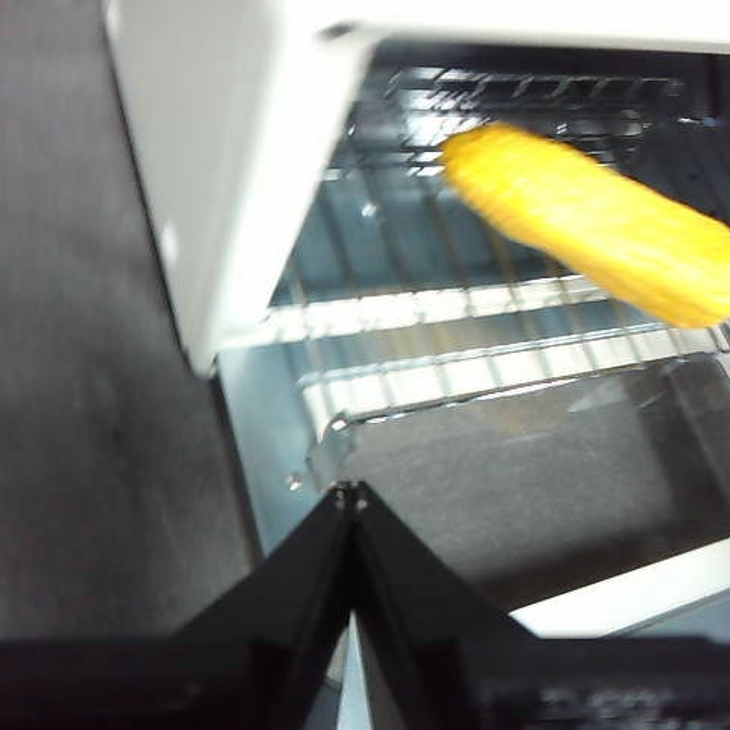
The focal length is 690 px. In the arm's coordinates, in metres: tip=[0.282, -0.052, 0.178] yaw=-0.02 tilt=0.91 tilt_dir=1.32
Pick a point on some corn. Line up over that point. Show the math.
Corn: pixel (599, 227)
Going straight down, the gripper lands at: (230, 658)
Error right in the image ≈ 0.097 m
Error up in the image ≈ 0.122 m
Image right, in the arm's axes = (cos(yaw), sin(yaw)) = (cos(-0.02), sin(-0.02)) = (1.000, -0.020)
Image up, in the arm's axes = (-sin(yaw), cos(yaw)) = (0.020, 1.000)
Move = error right × image right + error up × image up = 0.097 × (1.000, -0.020) + 0.122 × (0.020, 1.000) = (0.099, 0.120) m
Target = tip + move = (0.282, -0.052) + (0.099, 0.120) = (0.381, 0.068) m
Distance to move = √(0.099² + 0.120²) = 0.156 m
Already lined up (within 0.02 m)? 0.156 ≥ 0.02, so no
